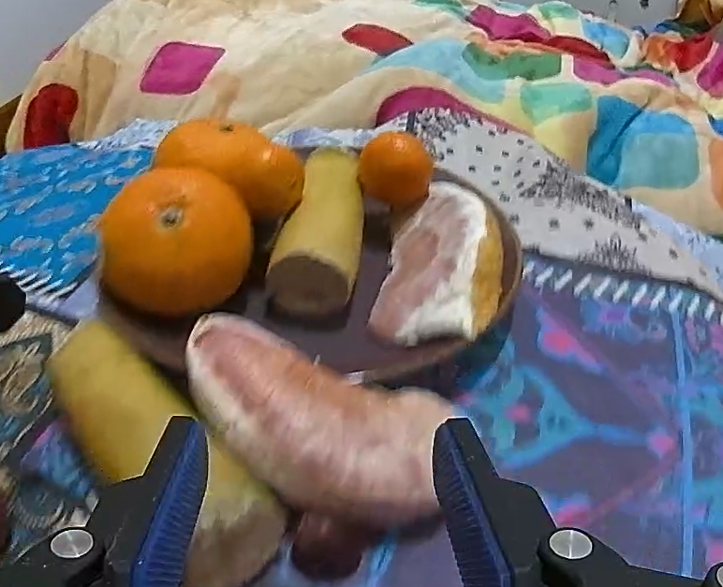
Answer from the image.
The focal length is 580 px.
Seen from the camera, pixel column 73, row 31 lies at a depth of 1.51 metres.
Depth-wise, of pixel column 143, row 370 and pixel column 367, row 1, the nearer is pixel column 143, row 370.
Between pixel column 568, row 154 and pixel column 297, row 21, the one that comes first in depth is pixel column 568, row 154.
Pixel column 333, row 242 lies at roughly 0.23 metres from the camera.
Seen from the camera, pixel column 284, row 407 lies at a depth of 0.17 metres.
Between pixel column 143, row 370 and pixel column 568, row 154, the distance is 0.44 metres.
